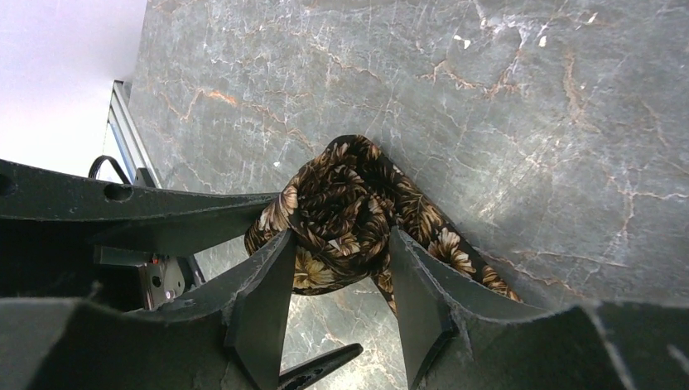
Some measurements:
Please report the distance between the lens and point (688, 126). I need it in centimeters.
10.7

Give the depth of point (319, 55) relative to the camera. I need it in centimeters.
22.5

Let me know the depth of point (209, 358). I need it in centimeters.
5.6

Work out which of point (243, 31) and point (93, 197) is closer to the camera.
point (93, 197)

If I'm looking through this camera, how far away is point (604, 315), in centimeters?
3.3

dist point (319, 55) to point (243, 31), in centimeters?
10.3

what's the real distance point (70, 51) to point (604, 315)
I need it in centimeters.
67.0

